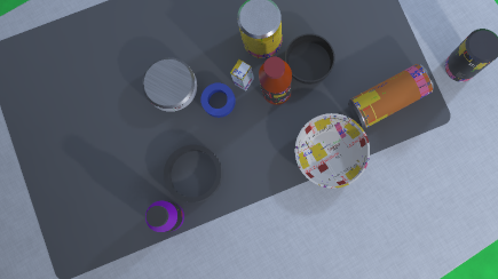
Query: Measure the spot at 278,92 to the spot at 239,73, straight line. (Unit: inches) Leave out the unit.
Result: 3
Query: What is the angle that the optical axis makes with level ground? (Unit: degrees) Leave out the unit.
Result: 82
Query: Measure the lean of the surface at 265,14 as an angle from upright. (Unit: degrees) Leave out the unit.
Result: 90
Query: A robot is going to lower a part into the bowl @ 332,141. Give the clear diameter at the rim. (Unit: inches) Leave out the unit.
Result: 4
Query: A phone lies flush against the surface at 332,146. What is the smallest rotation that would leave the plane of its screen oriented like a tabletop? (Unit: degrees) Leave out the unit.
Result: 0
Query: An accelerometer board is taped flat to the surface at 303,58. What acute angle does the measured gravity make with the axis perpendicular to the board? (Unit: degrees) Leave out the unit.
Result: 0
